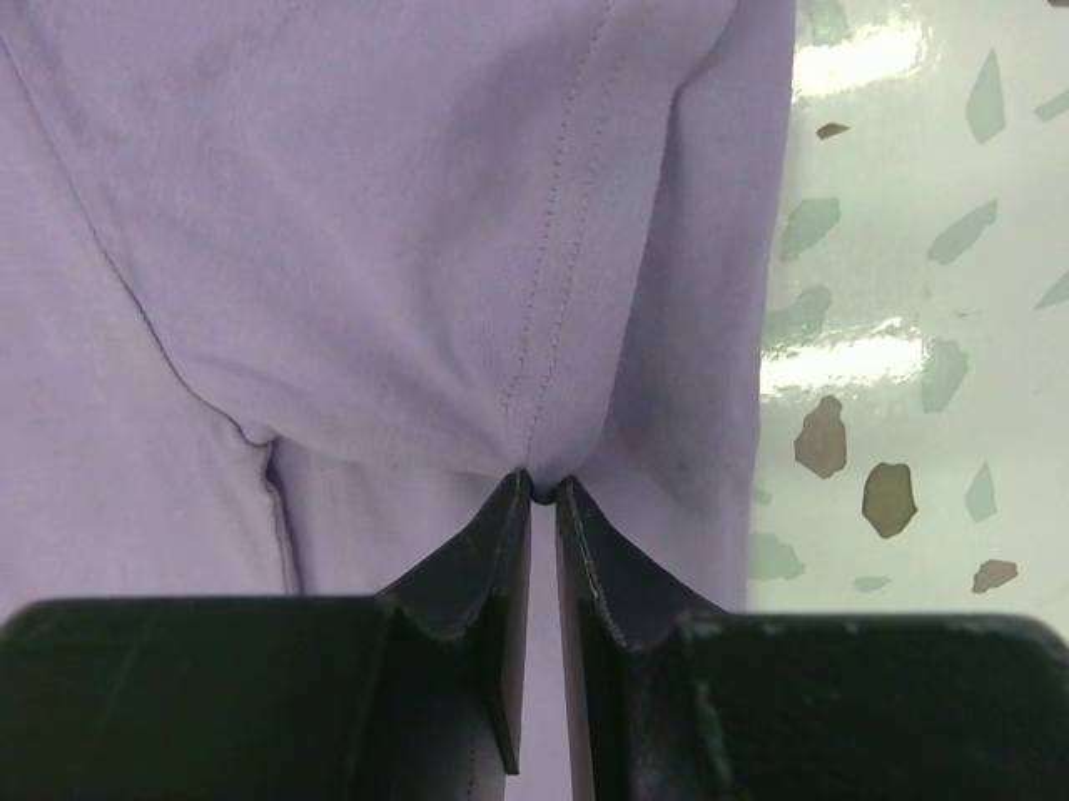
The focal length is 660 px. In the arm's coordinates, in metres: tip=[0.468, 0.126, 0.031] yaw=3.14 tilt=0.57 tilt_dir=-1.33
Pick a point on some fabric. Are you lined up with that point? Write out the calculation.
Fabric: at (421, 246)
Spot straight below the gripper: (548, 473)
Gap right in the picture ≈ -0.027 m
Gap up in the picture ≈ 0.053 m
Picture right, in the arm's axes = (cos(yaw), sin(yaw)) = (cos(3.14), sin(3.14)) = (-1.000, 0.002)
Picture up, in the arm's axes = (-sin(yaw), cos(yaw)) = (-0.002, -1.000)
Move = gap right × picture right + gap up × picture up = -0.027 × (-1.000, 0.002) + 0.053 × (-0.002, -1.000) = (0.027, -0.053) m
Goal = tip + move = (0.468, 0.126) + (0.027, -0.053) = (0.495, 0.073) m
Distance to move = √(0.027² + (-0.053)²) = 0.059 m
Lined up (within 0.02 m)? 0.059 ≥ 0.02, so no
